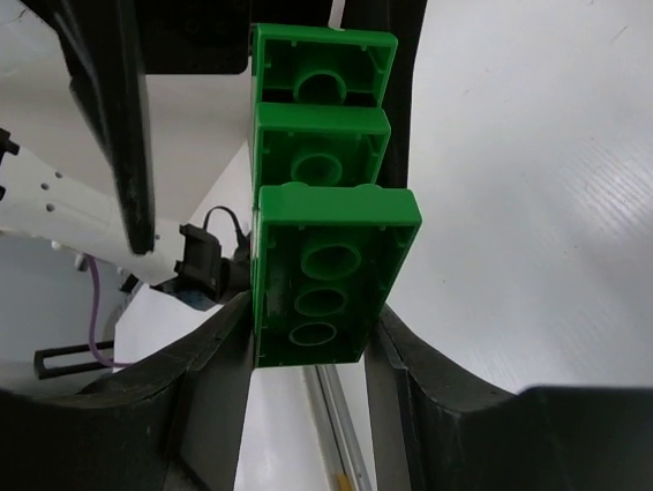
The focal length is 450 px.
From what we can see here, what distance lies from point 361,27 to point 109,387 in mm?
116

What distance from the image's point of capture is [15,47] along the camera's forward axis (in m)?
0.239

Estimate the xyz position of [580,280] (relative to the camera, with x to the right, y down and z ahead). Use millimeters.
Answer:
(178, 24, 315)

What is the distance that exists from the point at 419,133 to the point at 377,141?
1.307ft

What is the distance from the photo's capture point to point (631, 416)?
0.107 feet

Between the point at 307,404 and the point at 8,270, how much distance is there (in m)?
2.353

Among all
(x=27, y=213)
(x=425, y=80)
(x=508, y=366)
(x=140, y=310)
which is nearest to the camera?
(x=508, y=366)

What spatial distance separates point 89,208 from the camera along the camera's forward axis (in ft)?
1.404

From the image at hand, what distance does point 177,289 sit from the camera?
20.55 inches

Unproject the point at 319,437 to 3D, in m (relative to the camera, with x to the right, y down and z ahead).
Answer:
(-0.008, 0.196, 0.462)

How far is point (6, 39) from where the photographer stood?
0.766 feet

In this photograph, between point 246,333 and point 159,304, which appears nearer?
point 246,333

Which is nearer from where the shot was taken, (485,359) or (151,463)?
(151,463)

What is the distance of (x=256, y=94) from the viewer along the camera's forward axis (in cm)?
10.0

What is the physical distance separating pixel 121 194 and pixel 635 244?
0.314m

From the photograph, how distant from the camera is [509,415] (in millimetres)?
36

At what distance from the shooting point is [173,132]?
74.7 cm

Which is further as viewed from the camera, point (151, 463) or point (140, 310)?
point (140, 310)

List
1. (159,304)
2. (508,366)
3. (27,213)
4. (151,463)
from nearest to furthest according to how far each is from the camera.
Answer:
1. (151,463)
2. (508,366)
3. (27,213)
4. (159,304)

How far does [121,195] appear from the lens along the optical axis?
0.356ft

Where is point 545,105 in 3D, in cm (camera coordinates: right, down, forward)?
(18.2, -11.6, 37.4)

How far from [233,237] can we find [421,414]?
693 mm

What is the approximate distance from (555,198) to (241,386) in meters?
0.311
